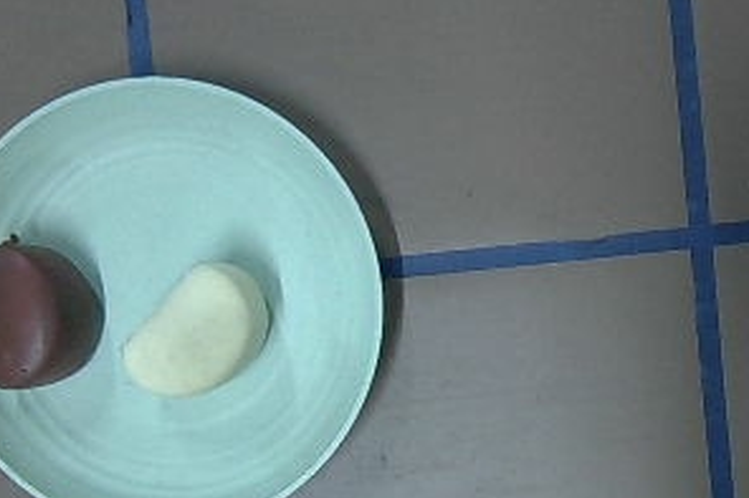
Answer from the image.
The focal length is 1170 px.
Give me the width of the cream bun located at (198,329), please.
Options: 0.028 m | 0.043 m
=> 0.043 m
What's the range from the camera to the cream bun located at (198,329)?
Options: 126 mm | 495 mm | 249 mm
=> 495 mm
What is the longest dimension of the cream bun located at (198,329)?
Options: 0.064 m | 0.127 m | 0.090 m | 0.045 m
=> 0.064 m
